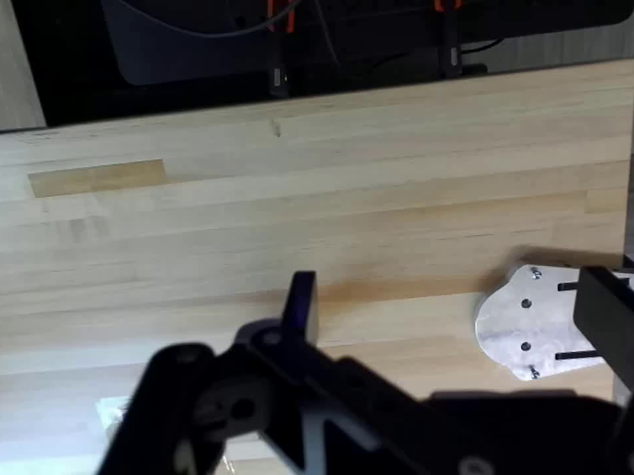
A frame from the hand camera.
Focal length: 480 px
What's the distance to the surface at 261,189 from the camera position? Measure in millimetres.
Answer:
645mm
What's the distance to the surface at 450,241 from the camera position? Measure in millimetres.
Answer:
643mm
What's the distance to the metal plate located at 543,316 from the camera position? Measure in millimetres.
Answer:
648mm
What's the distance to the surface at 183,161 from the camera position? Measure in millimetres.
Answer:
643mm
